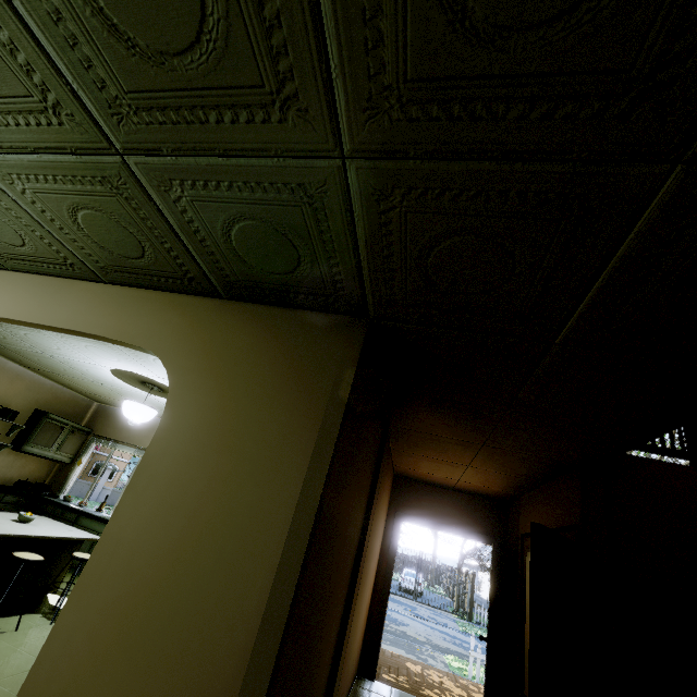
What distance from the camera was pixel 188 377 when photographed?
2072 mm

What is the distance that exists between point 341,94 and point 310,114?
13 cm

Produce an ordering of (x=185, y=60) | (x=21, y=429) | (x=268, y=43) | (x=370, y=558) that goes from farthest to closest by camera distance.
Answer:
(x=21, y=429) > (x=370, y=558) > (x=185, y=60) > (x=268, y=43)

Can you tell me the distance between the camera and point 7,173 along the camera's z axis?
1.79 metres

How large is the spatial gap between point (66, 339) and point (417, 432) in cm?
421

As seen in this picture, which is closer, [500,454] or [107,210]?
[107,210]

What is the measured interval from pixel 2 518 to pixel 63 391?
376 centimetres

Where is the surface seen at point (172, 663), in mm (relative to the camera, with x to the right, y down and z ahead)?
(-702, 1258, 1391)

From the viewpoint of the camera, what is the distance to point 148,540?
1.64 m

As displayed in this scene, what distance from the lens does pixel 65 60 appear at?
1.20 m

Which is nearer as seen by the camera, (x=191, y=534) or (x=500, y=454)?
(x=191, y=534)

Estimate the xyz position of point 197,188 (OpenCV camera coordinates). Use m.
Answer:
(-0.67, -0.71, 1.55)

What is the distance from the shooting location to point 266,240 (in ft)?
5.65

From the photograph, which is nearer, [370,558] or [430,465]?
[370,558]

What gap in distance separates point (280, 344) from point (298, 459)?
698 mm

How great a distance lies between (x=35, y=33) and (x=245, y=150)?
0.72 metres

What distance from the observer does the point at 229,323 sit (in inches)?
88.0

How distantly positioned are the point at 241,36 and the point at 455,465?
462 cm

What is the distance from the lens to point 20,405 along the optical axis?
21.4ft

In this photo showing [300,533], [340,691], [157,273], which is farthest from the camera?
[340,691]

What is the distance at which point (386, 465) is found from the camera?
4.45 m

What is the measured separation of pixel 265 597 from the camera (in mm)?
1459

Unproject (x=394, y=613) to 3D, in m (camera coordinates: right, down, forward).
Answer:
(2.30, 13.20, 17.34)
